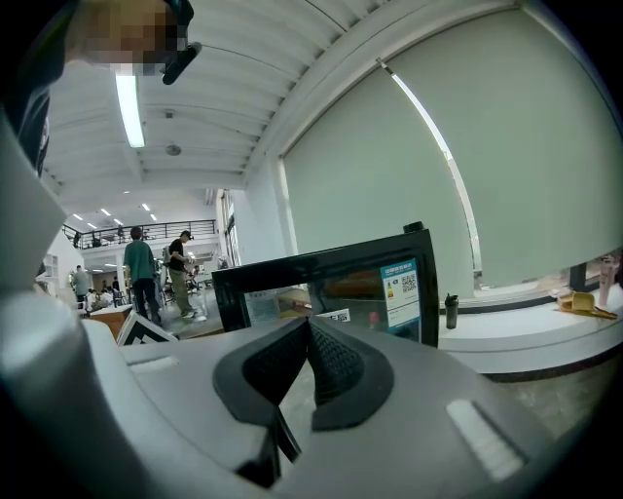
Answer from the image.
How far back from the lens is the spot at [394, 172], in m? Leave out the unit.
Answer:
1.040
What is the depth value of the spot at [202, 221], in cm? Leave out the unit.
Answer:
451.8
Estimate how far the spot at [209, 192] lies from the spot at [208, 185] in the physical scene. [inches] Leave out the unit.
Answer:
97.2
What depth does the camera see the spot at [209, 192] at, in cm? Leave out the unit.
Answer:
440.6
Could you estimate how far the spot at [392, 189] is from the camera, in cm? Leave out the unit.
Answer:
107.8
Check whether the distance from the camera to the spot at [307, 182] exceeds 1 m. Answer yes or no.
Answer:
Yes
